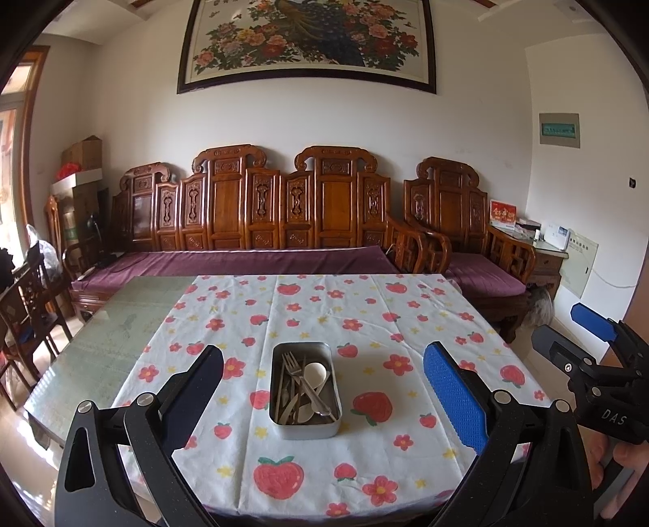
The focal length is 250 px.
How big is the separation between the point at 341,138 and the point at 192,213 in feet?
3.626

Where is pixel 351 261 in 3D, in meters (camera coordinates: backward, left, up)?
(-1.363, -0.152, 0.080)

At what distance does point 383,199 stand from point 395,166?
0.854 feet

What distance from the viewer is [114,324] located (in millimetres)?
589

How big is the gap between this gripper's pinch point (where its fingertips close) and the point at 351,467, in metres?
0.337

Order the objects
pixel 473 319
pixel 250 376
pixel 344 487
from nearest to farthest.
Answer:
1. pixel 344 487
2. pixel 250 376
3. pixel 473 319

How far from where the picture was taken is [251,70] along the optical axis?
3.845 ft

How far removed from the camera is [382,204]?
1530mm

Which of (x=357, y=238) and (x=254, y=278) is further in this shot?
(x=357, y=238)

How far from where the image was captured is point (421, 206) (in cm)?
154.5

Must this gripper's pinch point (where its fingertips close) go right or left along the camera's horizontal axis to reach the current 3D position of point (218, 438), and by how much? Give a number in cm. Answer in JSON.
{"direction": "left", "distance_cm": 18.9}

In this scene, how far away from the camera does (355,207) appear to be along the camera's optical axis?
59.94 inches

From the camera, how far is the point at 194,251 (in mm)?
1482

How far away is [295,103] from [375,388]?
161.5cm

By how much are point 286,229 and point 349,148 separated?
0.656 m

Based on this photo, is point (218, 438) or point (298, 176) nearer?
point (218, 438)

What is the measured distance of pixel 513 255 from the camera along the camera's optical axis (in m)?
1.265

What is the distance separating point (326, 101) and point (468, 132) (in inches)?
41.59

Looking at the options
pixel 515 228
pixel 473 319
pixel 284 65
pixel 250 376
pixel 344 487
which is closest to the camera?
pixel 344 487

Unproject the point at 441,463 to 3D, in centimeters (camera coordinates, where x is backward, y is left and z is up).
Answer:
(-30.4, -20.2, -32.3)

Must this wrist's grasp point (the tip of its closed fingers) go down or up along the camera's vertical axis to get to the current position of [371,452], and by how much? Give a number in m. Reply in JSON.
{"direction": "down", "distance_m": 0.266}

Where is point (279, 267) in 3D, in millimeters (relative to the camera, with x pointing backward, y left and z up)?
(-1285, 231, 44)

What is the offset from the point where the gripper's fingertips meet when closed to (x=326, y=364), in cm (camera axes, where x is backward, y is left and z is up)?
(-40.6, -0.6, -16.4)

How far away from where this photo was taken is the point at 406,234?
3.917 ft

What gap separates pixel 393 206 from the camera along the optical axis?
1.597 m

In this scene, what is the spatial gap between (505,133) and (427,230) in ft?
4.288

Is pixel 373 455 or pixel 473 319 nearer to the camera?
pixel 373 455
